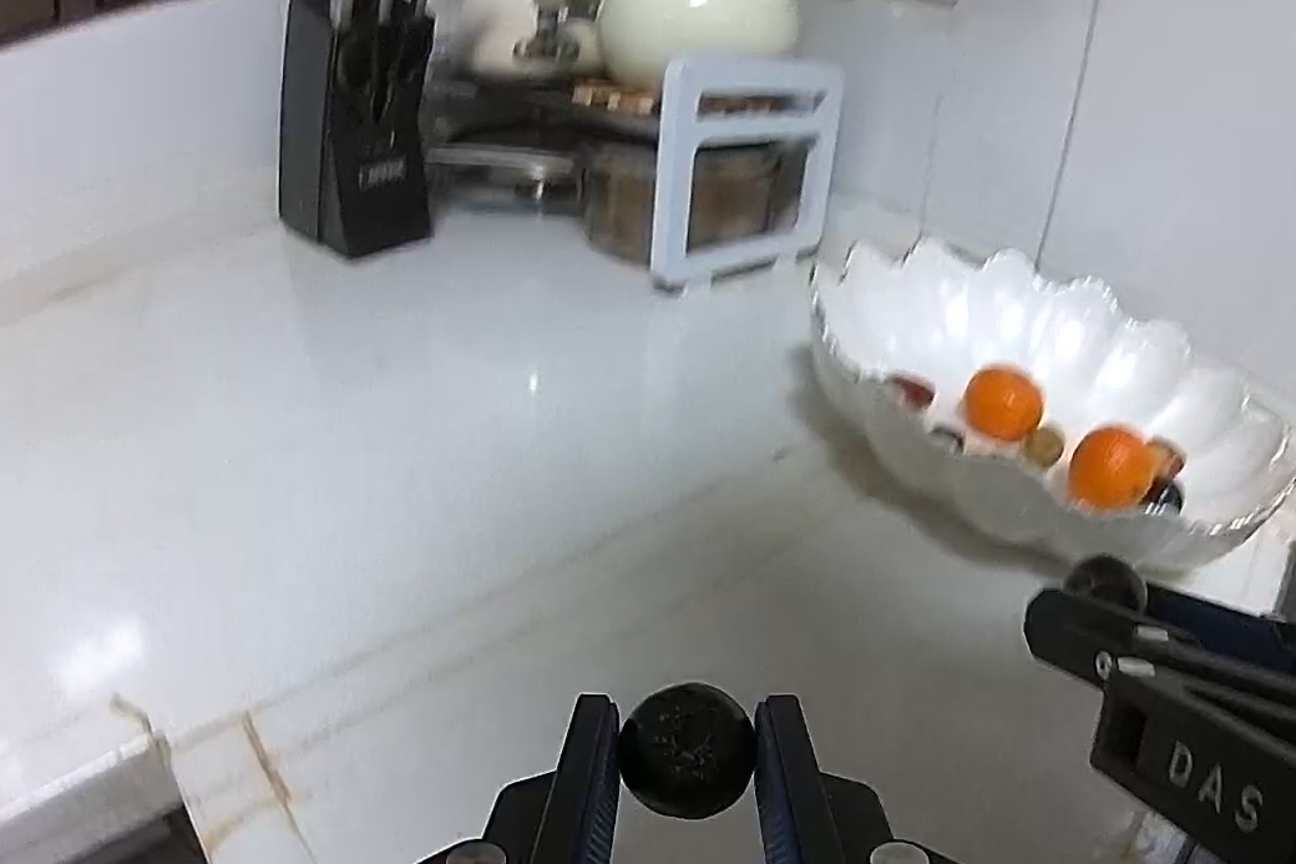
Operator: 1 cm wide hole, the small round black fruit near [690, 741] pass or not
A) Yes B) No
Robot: B) No
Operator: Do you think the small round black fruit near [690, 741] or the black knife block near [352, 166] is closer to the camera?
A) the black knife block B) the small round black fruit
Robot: B) the small round black fruit
